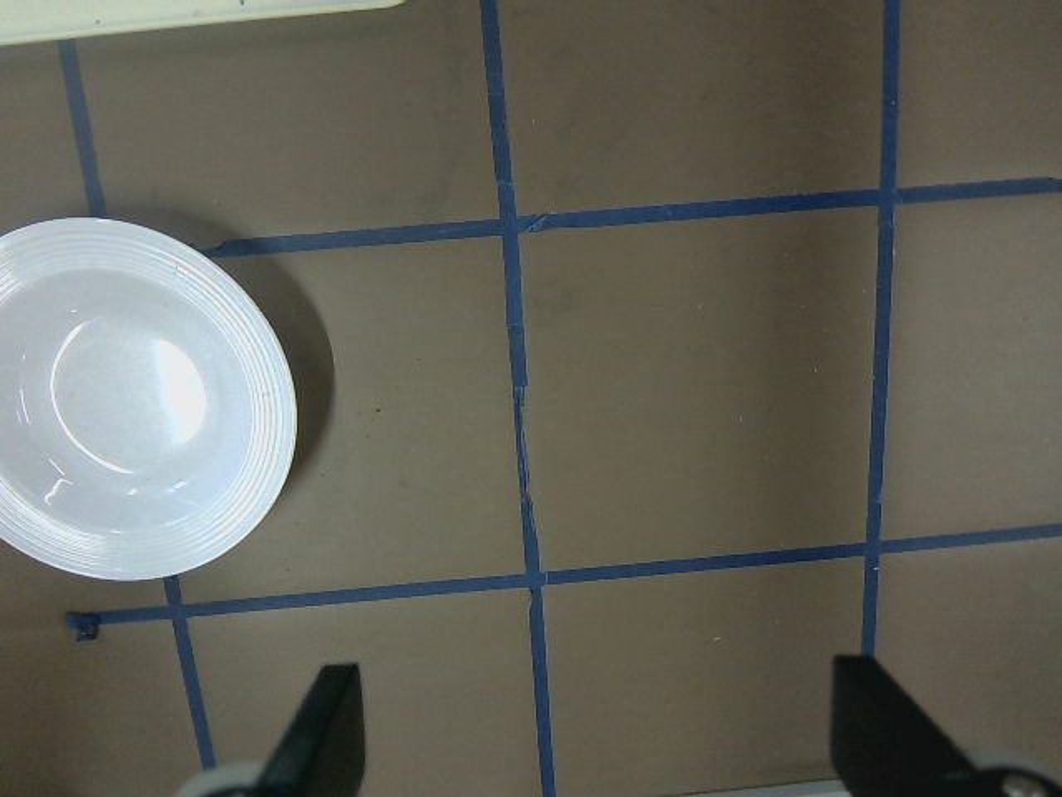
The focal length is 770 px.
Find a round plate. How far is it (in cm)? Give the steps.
Pixel: (150, 394)
Edge pixels: (147, 229), (147, 576)
Apparent size = 576 - 229 = 347 px
True size: about 21.4 cm
Distance from the camera = focal length * true size / apparent size = 770 * 21.4 / 347 = 47.5 cm
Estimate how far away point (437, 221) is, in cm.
47.3
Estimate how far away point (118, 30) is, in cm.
43.6
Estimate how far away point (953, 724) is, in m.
0.58
